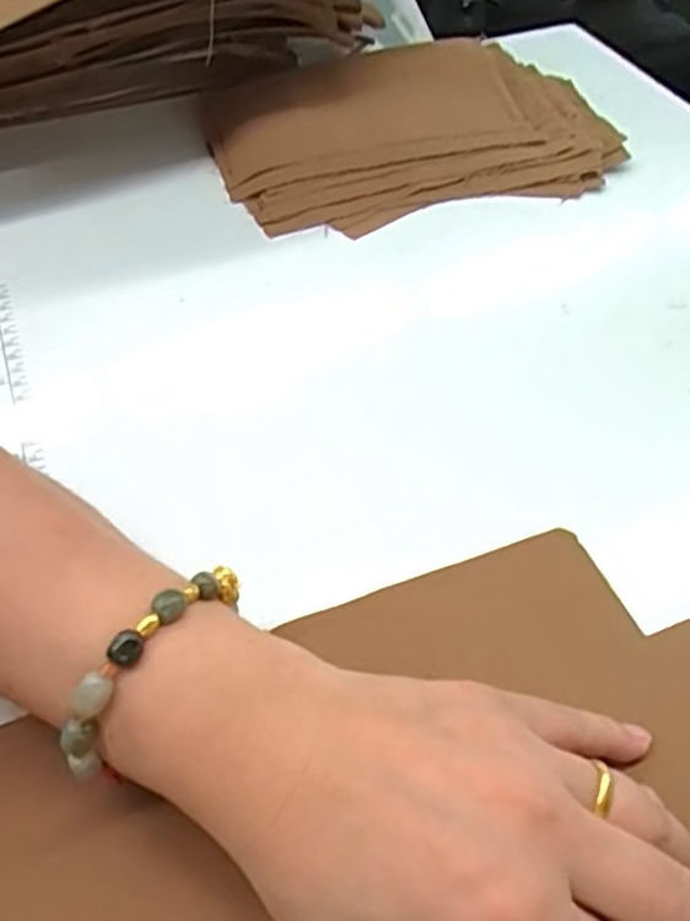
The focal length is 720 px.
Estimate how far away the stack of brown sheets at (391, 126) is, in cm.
47.5
